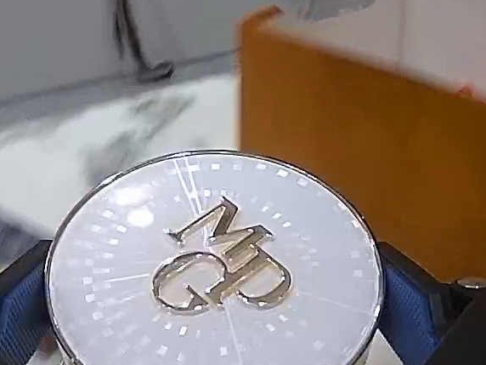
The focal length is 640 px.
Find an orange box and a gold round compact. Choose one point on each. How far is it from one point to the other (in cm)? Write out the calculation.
Orange box: pixel (440, 104), depth ≈ 27.0 cm
Gold round compact: pixel (214, 288), depth ≈ 12.3 cm
Offset in the image plane ≈ 10.5 cm
Depth offset = 27.0 - 12.3 = 14.7 cm
Distance = √(offset in the image plane² + depth offset²) = √(10.5² + 14.7²) = 18.1 cm
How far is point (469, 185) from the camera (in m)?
0.271
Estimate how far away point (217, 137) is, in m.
0.463
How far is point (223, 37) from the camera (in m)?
1.553
